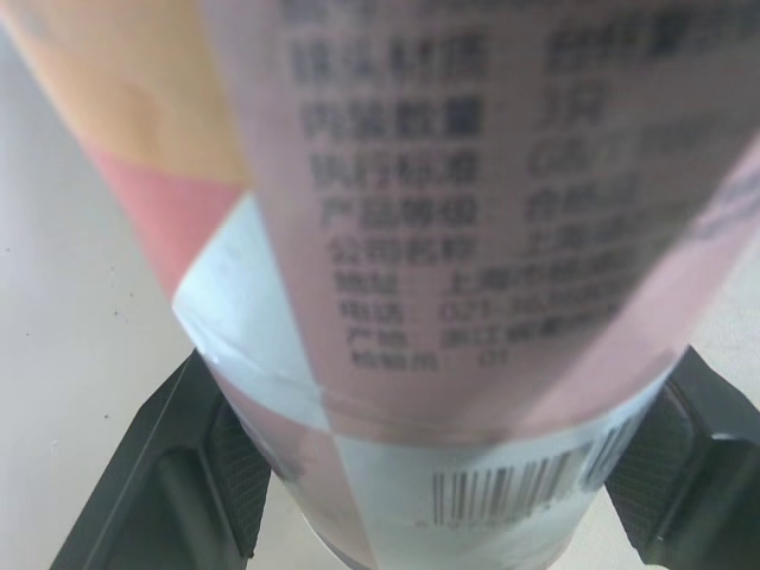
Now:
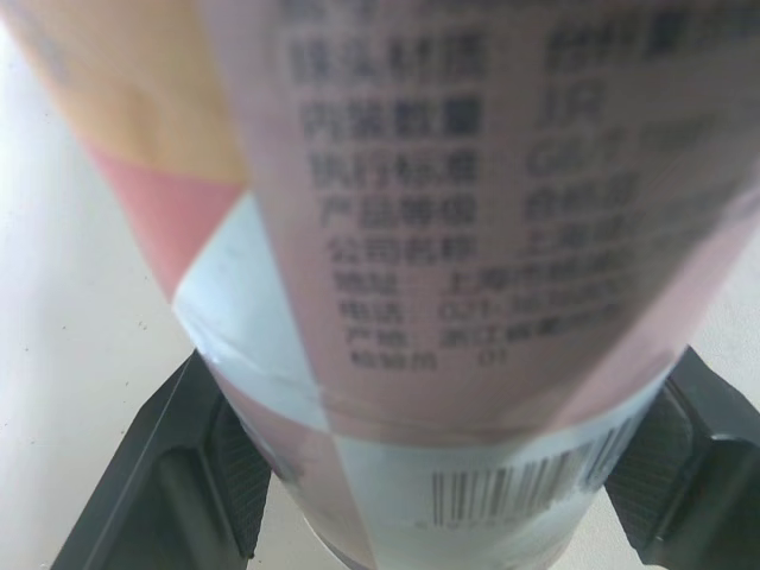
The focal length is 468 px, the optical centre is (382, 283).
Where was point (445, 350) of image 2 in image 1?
moved
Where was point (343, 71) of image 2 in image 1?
moved
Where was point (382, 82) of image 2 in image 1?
moved
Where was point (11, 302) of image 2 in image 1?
out of view
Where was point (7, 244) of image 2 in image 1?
out of view
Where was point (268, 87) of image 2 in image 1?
moved
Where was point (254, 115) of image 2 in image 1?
moved
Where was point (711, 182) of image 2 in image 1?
moved
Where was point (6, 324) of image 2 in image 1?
out of view
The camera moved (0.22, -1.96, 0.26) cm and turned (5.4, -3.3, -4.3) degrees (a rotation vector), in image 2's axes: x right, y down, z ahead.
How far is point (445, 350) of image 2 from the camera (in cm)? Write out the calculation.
Same point in image 1: it moved, so can't triangulate
Depth ≈ 4.9 cm
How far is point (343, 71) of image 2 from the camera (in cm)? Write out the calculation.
Same point in image 1: it moved, so can't triangulate
Depth ≈ 3.6 cm
